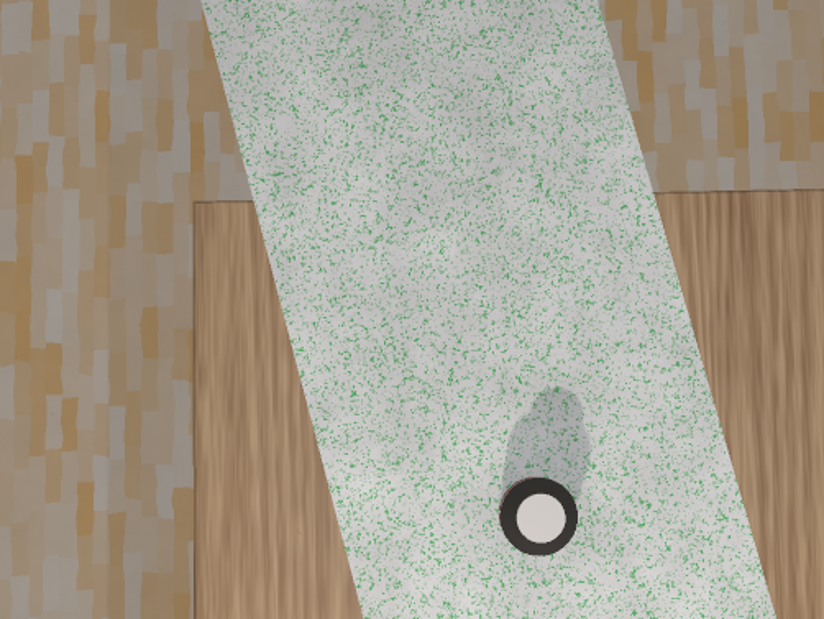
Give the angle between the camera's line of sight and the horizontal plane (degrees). 84
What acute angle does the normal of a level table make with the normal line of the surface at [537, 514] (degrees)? 0
